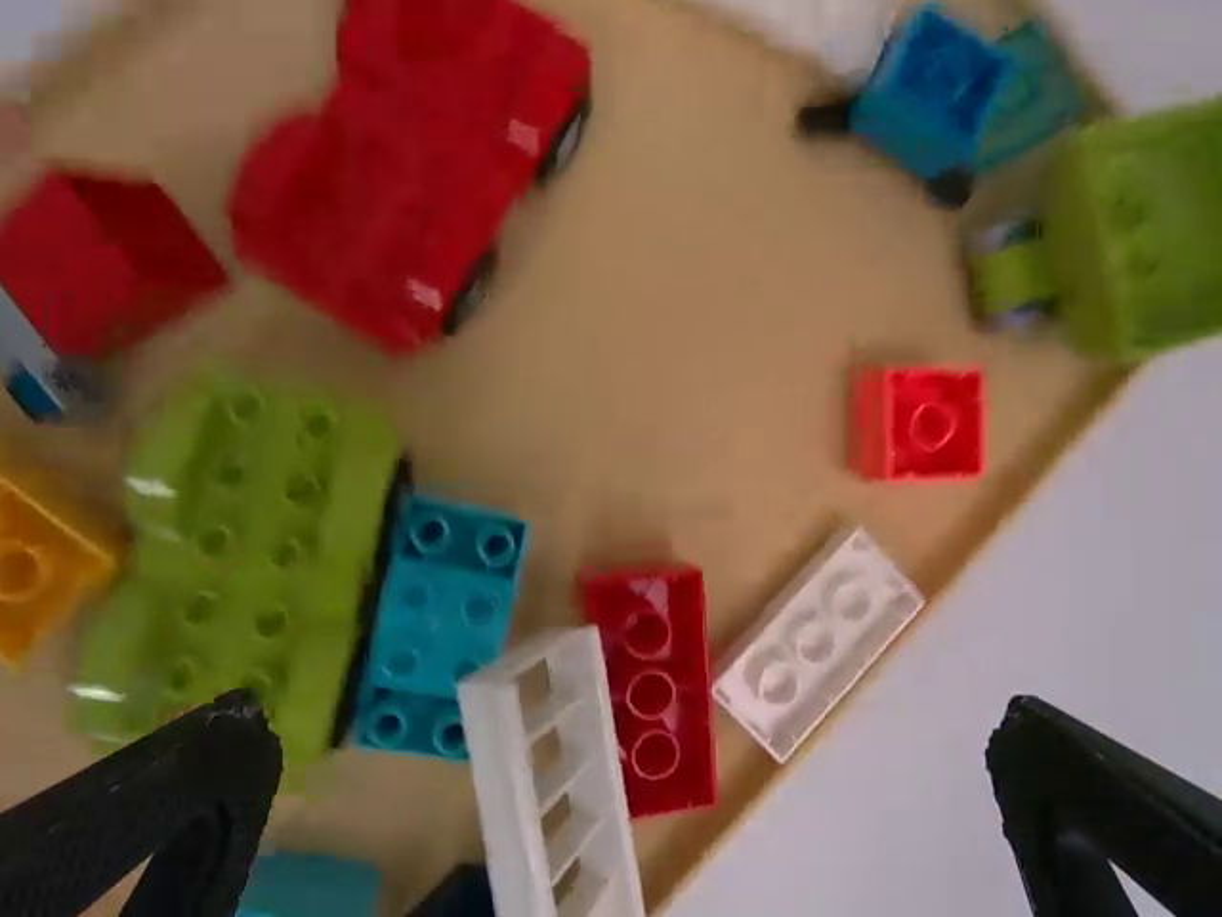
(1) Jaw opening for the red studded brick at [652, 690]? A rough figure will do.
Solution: It measures about 1 in.
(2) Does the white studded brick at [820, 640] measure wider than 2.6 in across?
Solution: nope
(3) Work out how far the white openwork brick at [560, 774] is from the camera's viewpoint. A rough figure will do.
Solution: Estimated at 7 in.
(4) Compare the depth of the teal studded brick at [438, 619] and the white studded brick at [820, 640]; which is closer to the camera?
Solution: The nearer one is the teal studded brick.
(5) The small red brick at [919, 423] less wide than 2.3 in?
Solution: yep
